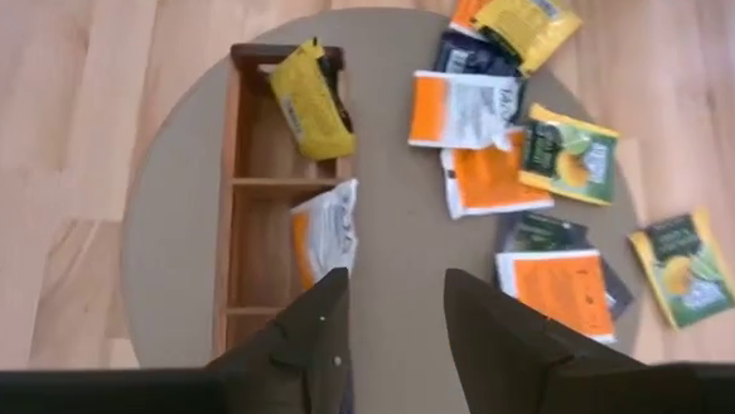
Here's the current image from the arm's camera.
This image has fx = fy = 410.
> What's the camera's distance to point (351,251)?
Roughly 22.1 cm
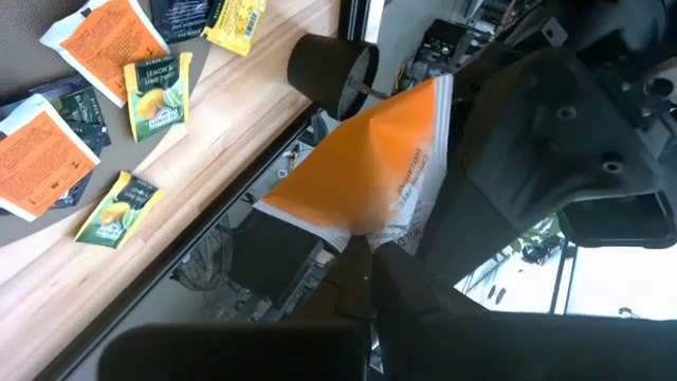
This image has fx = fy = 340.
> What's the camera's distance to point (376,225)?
Roughly 10.2 cm
